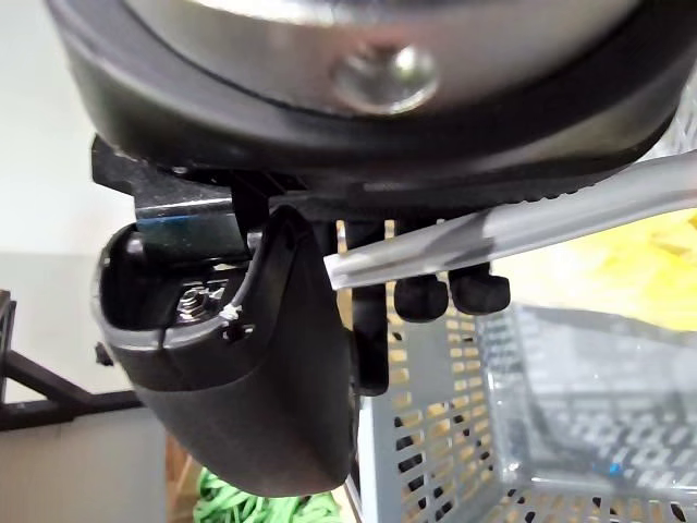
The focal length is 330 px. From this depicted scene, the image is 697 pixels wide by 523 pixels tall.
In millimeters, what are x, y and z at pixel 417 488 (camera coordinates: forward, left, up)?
(240, -45, -163)

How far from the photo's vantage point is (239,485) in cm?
7.7

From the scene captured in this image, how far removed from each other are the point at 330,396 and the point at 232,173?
0.052 meters

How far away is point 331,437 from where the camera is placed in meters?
0.077

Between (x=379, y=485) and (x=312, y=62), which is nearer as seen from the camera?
(x=312, y=62)

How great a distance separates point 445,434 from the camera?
27.4cm

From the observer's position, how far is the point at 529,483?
0.307m

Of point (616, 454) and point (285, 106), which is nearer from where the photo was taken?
point (285, 106)

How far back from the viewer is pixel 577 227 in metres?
0.081

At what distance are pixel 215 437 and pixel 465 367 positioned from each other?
0.958 feet

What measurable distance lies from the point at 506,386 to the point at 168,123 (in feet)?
1.192

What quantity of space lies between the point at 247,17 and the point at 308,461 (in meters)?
0.082

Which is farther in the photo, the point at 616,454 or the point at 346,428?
the point at 616,454

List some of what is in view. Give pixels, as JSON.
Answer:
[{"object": "clear handle", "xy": [566, 219]}]

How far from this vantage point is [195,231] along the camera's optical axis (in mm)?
61

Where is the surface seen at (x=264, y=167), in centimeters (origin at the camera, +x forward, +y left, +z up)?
(5.5, 1.5, 1.7)

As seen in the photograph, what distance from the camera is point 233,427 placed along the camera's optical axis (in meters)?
0.061

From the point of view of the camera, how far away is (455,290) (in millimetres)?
126
